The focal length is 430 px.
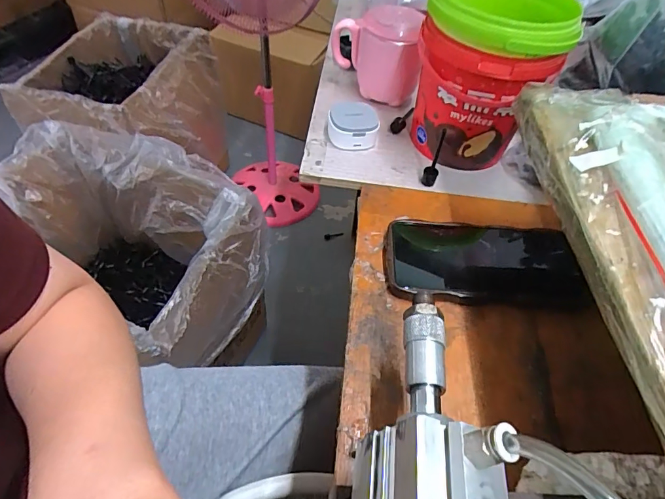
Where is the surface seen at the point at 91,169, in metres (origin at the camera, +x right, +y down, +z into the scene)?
(-0.446, -0.147, 0.802)

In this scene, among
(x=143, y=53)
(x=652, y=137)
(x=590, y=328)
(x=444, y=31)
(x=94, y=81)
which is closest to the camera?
(x=652, y=137)

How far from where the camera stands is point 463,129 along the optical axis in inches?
16.47

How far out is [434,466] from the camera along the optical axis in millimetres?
176

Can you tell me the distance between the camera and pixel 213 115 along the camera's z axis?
1.213 metres

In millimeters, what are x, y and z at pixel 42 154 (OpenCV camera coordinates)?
(-552, -179, 823)

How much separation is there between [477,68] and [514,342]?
0.229 m

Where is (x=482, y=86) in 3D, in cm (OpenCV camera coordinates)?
(13.3, -14.5, 37.8)

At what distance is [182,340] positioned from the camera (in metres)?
0.581

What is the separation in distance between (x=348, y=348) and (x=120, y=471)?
169 millimetres

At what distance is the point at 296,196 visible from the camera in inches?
54.77

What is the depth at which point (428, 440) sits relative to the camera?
182 mm

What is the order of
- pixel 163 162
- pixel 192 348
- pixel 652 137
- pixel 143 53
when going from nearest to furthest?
pixel 652 137 < pixel 192 348 < pixel 163 162 < pixel 143 53

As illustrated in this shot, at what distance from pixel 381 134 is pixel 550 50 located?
0.185 metres

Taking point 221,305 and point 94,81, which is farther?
point 94,81

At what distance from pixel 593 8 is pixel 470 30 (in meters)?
0.204

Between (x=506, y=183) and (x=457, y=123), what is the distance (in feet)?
0.294

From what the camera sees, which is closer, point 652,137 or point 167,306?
point 652,137

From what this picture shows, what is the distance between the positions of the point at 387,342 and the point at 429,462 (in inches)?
5.51

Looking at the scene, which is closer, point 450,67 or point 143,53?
point 450,67

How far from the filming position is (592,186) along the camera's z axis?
235 mm

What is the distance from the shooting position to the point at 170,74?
3.605 feet

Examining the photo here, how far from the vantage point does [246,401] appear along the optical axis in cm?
43.4
